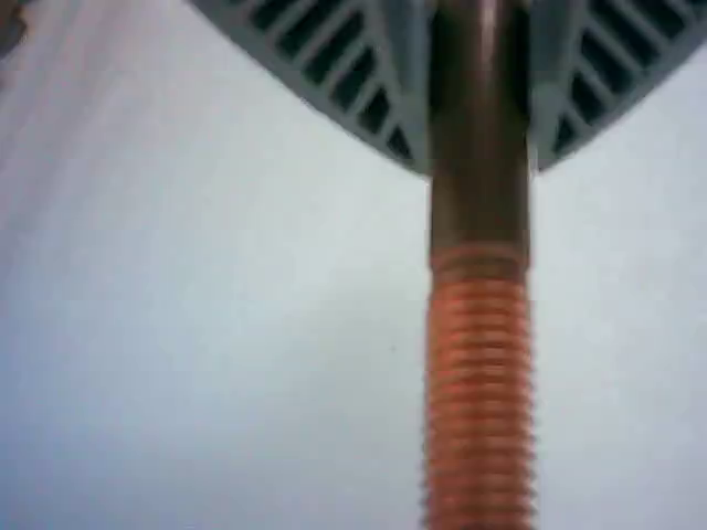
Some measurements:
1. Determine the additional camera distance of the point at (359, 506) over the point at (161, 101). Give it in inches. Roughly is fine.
Around 3 inches.
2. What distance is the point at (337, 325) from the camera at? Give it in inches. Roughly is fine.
Around 7 inches.
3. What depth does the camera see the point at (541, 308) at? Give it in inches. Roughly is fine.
Around 7 inches.
